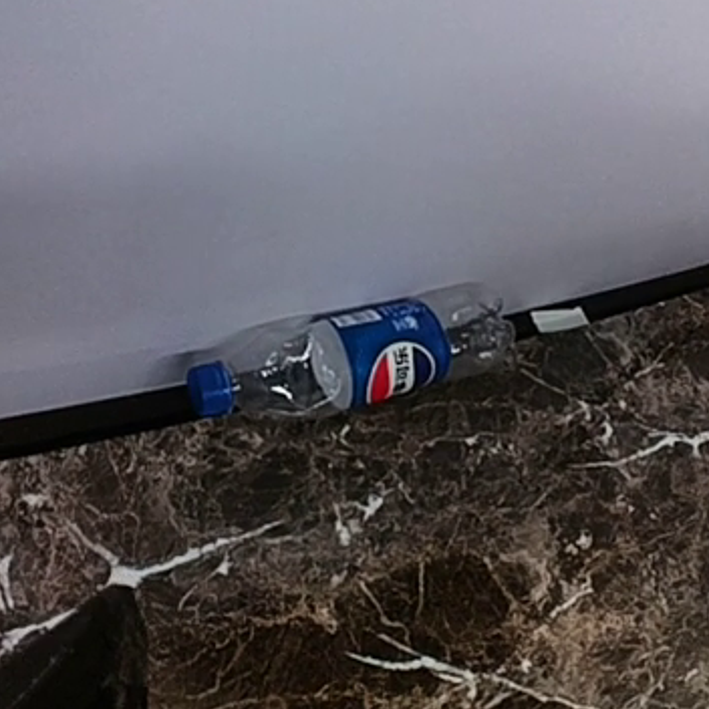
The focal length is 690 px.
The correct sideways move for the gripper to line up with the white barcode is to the left.
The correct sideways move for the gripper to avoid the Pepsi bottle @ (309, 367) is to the right.
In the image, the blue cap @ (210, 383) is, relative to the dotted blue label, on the left.
